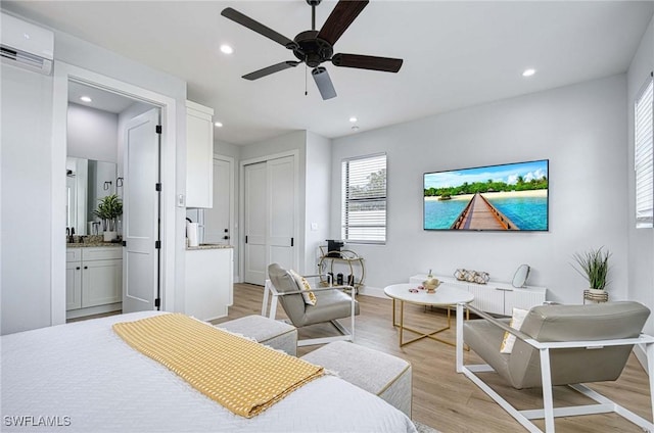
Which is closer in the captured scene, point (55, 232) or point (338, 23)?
point (338, 23)

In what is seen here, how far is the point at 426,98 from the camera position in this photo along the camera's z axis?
12.7ft

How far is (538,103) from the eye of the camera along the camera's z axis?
12.0 feet

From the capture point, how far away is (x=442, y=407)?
1.96m

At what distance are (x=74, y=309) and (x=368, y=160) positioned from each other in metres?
4.67

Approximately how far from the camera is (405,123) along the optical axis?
480 centimetres

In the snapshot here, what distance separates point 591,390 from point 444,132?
337 cm

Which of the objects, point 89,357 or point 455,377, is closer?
point 89,357

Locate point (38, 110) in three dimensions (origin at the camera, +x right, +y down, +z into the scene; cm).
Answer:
(-234, -86, 243)

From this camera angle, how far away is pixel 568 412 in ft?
6.11

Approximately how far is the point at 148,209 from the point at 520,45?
406 cm

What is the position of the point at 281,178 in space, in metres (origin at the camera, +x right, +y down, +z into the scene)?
(-0.84, -0.71, 5.54)

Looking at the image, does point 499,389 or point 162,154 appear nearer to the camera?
point 499,389

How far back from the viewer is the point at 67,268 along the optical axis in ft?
12.0

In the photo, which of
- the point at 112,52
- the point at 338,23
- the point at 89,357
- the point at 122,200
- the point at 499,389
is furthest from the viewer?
the point at 122,200

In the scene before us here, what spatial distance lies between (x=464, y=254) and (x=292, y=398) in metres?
3.79

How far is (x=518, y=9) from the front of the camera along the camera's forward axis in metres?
2.23

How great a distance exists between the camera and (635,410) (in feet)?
6.37

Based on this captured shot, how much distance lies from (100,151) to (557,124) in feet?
19.8

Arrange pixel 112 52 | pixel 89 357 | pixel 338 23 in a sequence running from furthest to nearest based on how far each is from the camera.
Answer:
pixel 112 52, pixel 338 23, pixel 89 357

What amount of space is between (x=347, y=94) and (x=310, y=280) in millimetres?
3186

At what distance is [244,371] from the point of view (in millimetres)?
1139

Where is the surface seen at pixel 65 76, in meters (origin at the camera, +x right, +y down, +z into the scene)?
(-2.23, -1.20, 2.56)
